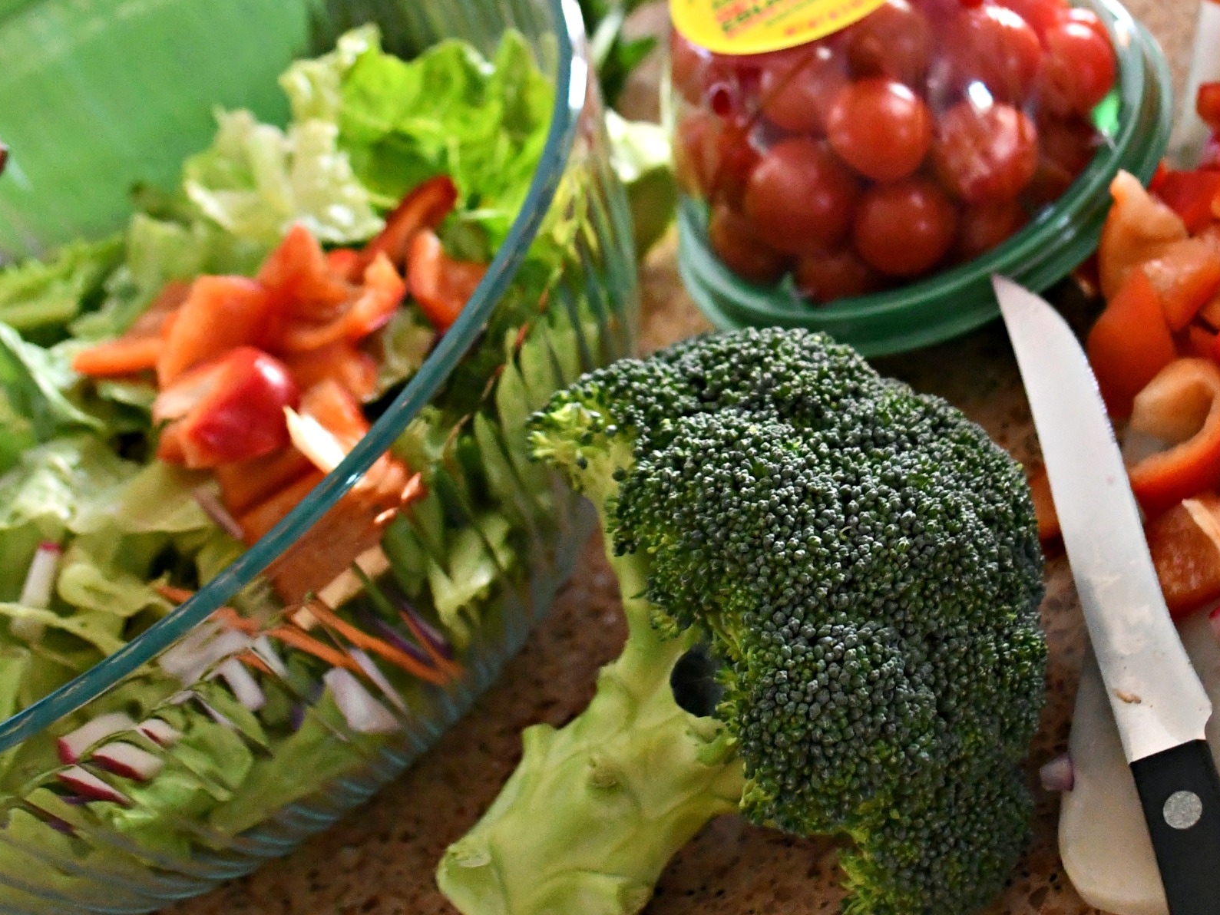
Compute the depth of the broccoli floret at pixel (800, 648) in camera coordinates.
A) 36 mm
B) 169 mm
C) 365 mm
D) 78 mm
C)
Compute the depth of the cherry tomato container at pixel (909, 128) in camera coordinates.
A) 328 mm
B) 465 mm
B)
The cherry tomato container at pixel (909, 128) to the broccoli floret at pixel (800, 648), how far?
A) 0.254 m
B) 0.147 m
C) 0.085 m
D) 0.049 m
B)
